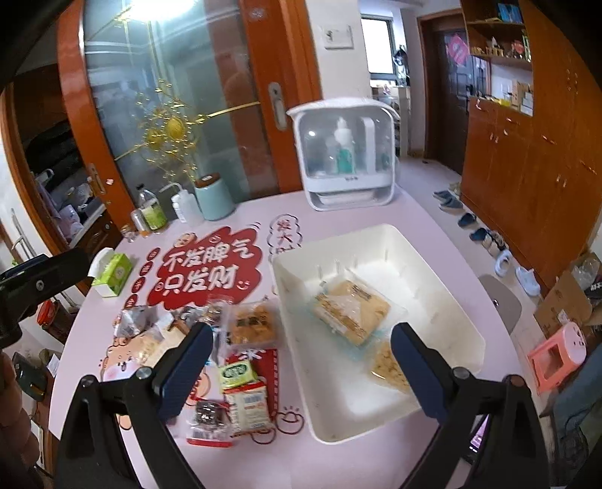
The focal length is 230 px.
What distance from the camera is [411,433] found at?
0.751 ft

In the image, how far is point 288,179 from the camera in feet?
2.538

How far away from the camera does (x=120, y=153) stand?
0.612m

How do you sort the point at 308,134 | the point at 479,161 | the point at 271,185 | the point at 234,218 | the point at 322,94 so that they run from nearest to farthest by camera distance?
the point at 308,134
the point at 322,94
the point at 234,218
the point at 271,185
the point at 479,161

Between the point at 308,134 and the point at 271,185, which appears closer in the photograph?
the point at 308,134

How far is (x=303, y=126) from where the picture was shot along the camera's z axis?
50.3cm

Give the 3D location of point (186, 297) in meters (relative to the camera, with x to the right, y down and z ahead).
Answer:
(-0.273, 0.092, 0.492)

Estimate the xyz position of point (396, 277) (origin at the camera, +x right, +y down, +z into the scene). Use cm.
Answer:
(19.3, 3.7, 44.0)

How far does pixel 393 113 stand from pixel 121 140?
92.4 centimetres

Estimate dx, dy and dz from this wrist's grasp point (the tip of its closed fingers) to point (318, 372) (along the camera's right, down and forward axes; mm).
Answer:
(25, 139, 197)

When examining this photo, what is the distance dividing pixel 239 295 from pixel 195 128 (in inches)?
22.77

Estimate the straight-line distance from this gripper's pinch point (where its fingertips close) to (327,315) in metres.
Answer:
0.245

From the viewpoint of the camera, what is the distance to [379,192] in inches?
24.26

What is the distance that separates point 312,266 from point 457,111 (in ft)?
9.813

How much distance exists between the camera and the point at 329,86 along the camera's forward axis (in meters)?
0.548

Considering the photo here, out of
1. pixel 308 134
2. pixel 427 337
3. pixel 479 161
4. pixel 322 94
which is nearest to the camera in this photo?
pixel 427 337

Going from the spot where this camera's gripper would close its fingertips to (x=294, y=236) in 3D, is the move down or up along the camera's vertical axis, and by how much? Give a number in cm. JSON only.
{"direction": "up", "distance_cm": 9.5}

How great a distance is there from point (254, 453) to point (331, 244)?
0.382 m

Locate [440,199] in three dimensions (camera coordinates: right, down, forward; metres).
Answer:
(1.371, -0.583, 1.924)

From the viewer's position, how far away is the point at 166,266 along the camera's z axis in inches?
23.33

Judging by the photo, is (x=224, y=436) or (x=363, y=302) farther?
(x=363, y=302)

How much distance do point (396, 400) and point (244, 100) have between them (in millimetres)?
840

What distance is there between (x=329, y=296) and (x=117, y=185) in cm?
91.6

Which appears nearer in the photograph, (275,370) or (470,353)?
(470,353)

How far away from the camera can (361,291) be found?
0.396m

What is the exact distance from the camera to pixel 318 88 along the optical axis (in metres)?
0.550

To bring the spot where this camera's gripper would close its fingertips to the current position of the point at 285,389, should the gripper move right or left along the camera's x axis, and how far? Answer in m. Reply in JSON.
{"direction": "left", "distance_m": 0.027}
